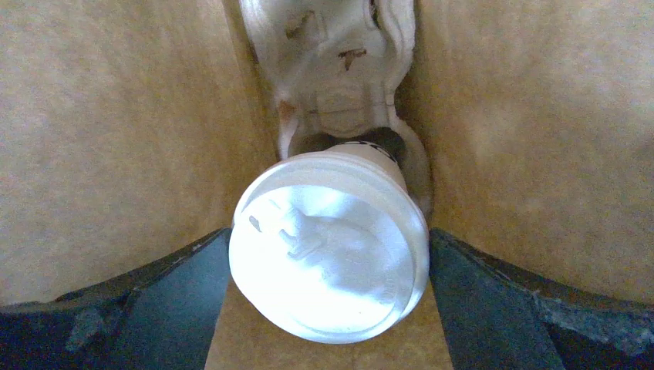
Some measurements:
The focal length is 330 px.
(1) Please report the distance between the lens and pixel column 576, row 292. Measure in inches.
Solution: The depth is 2.9 in.
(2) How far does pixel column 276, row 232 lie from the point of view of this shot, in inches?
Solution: I'd estimate 5.4 in.
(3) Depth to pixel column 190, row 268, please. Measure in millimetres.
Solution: Somewhere near 103 mm.
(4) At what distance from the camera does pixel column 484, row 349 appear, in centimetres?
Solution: Maybe 9.0 cm.
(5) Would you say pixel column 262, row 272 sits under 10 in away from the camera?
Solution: Yep.
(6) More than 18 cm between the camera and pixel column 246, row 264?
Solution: Nope.
